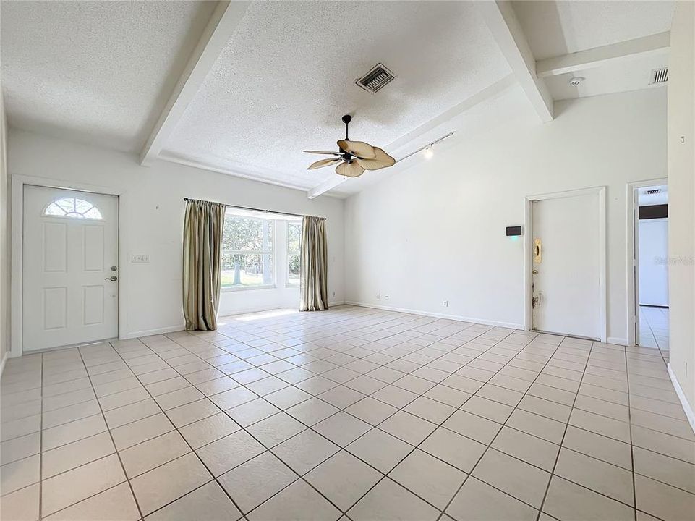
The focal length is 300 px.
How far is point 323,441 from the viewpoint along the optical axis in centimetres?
194

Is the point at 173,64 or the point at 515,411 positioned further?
the point at 173,64

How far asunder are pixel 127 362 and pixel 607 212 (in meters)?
6.38

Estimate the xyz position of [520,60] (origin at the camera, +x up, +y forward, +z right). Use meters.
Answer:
(2.04, 3.09, 1.76)

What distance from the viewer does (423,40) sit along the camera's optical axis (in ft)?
9.77

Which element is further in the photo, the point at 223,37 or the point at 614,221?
the point at 614,221

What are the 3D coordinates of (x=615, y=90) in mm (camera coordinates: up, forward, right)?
(2263, 4043, 3580)

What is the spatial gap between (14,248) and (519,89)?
260 inches

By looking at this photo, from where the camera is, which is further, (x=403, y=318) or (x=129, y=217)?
(x=403, y=318)

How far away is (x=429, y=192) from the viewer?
6039 millimetres

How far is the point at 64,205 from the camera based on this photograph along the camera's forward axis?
4008 millimetres

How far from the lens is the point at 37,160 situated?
376cm

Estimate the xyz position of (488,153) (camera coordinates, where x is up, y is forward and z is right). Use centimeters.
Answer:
(184, 520, 242)

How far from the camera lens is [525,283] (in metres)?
4.80

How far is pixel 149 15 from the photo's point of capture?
2348mm

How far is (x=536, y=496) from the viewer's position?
1.49m

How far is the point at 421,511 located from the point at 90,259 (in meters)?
4.91

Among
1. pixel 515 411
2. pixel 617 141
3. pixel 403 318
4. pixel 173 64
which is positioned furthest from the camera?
pixel 403 318

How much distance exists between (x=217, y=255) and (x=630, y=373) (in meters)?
5.69

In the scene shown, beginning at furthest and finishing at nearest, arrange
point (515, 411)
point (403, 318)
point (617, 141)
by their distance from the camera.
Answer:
point (403, 318), point (617, 141), point (515, 411)

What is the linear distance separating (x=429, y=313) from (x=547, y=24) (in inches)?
182

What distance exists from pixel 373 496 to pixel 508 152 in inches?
205

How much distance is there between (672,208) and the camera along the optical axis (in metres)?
2.75
